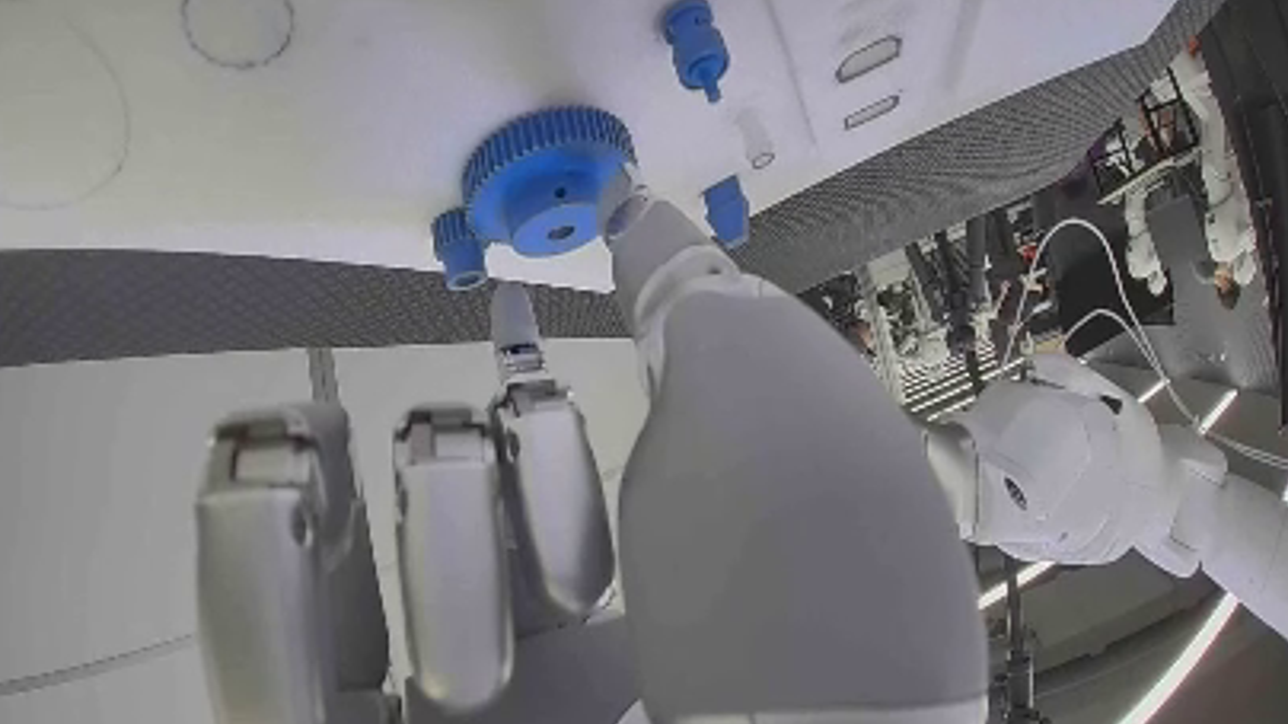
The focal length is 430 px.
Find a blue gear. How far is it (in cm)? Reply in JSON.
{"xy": [537, 183], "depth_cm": 13.0}
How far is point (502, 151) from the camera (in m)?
0.121
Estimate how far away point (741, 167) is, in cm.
19.1
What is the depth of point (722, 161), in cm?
18.1
